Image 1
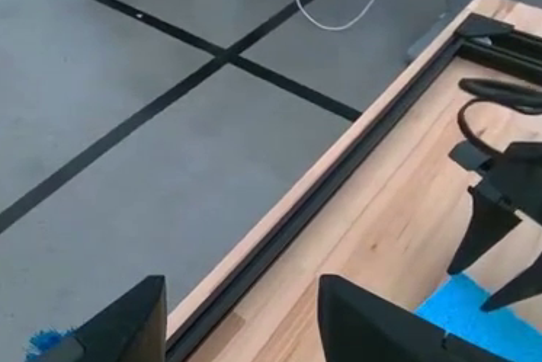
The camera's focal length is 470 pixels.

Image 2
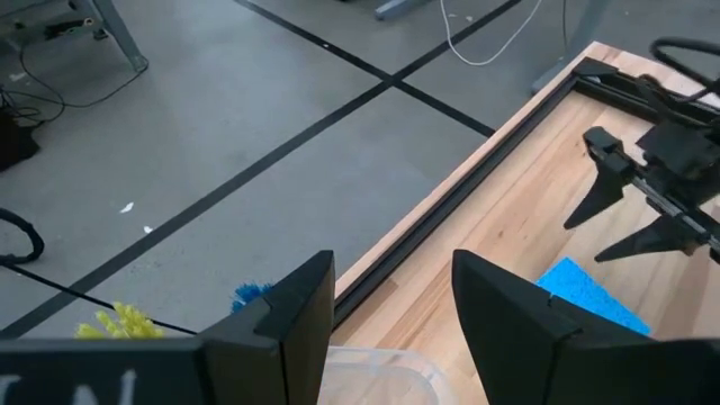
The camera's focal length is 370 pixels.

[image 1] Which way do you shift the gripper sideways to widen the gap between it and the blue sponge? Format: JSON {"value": "left"}
